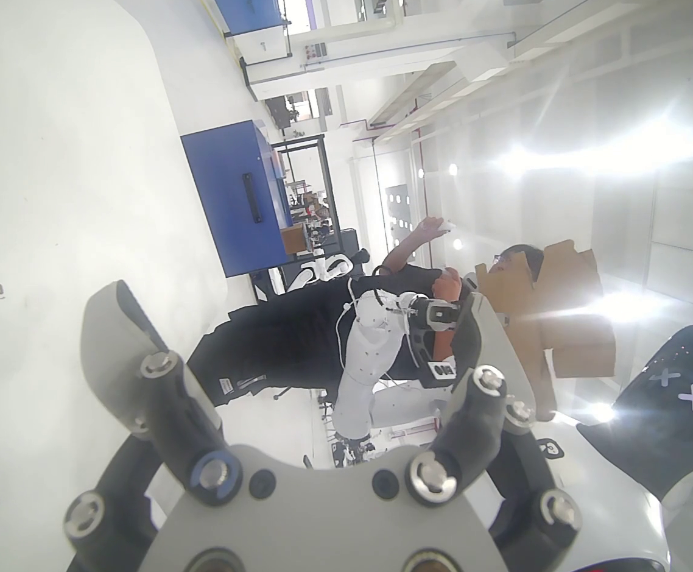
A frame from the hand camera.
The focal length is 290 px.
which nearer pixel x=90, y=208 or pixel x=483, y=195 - Pixel x=90, y=208
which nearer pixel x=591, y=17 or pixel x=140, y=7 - Pixel x=140, y=7
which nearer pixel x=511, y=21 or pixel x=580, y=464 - Pixel x=580, y=464
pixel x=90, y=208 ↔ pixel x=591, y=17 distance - 20.3 feet
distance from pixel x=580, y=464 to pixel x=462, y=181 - 23.9 feet
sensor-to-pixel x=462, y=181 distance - 22.2 feet
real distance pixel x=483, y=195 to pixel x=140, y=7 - 20.5 feet
